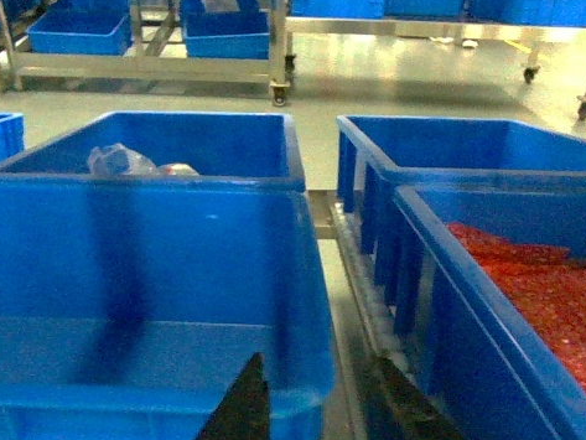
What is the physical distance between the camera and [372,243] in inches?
28.29

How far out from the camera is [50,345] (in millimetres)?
504

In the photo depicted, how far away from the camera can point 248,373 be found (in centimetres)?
9.4

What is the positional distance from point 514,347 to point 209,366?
313 mm

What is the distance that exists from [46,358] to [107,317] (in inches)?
3.13

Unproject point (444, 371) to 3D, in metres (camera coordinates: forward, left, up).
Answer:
(0.421, -0.129, -0.129)

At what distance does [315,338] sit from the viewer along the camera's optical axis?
25.4 centimetres

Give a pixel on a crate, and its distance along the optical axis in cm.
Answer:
(494, 334), 28.1 cm

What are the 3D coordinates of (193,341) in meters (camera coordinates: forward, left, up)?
(0.521, 0.106, -0.130)

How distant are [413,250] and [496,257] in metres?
0.09

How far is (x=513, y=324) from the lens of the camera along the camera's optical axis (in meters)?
0.28

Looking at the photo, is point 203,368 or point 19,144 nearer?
point 203,368

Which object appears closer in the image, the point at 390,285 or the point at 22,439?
the point at 22,439

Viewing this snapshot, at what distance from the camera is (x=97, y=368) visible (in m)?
0.48

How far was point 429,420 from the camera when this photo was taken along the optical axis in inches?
3.09

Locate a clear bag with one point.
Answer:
(123, 161)

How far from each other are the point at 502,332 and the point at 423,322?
0.704 feet

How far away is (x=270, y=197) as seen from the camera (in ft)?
1.65
